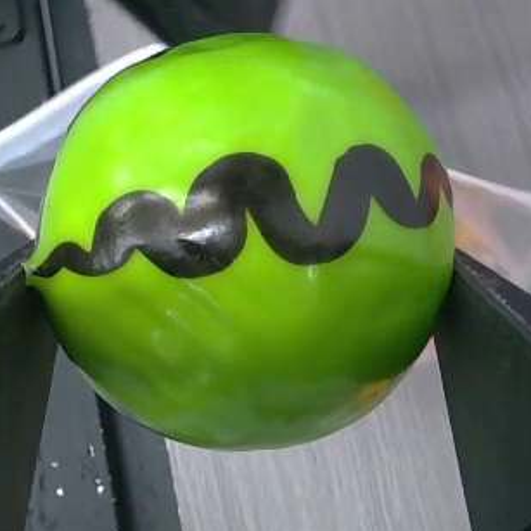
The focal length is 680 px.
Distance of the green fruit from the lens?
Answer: 10.5 centimeters
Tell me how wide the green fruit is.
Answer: 7.4 centimeters
